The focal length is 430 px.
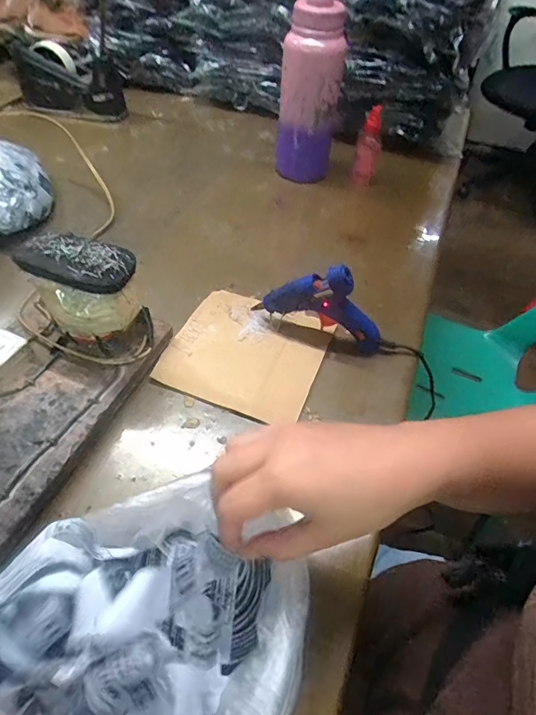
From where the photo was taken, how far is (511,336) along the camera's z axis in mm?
887

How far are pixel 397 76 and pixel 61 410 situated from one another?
75.6 cm

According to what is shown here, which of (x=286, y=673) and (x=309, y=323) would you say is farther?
(x=309, y=323)

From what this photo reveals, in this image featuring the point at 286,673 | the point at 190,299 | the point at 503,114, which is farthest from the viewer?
the point at 503,114

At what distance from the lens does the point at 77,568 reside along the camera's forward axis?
20.1cm

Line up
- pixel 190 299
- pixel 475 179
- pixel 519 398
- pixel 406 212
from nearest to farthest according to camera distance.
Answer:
pixel 190 299, pixel 406 212, pixel 519 398, pixel 475 179

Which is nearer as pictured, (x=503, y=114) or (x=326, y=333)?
(x=326, y=333)

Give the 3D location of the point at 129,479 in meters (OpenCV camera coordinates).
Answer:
(-0.121, 0.107, 0.376)

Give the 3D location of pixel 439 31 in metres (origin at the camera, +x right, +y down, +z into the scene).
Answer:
(0.253, -0.481, 0.633)

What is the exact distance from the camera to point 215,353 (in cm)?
46.9

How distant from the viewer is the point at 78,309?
380 mm

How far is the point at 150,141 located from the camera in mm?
1030

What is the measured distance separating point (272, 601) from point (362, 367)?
10.79 inches

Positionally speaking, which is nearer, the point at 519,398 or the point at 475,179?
the point at 519,398

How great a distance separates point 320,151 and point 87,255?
1.656 feet

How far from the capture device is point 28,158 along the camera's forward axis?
25.56 inches

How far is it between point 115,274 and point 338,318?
0.229 meters

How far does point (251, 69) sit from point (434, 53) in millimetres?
386

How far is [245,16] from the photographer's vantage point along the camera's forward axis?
81.8cm

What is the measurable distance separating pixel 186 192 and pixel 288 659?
64.2 centimetres

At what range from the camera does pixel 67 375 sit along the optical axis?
410 millimetres

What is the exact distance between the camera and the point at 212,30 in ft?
2.800

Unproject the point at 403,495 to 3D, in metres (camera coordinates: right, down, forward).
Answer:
(0.072, 0.073, 0.228)
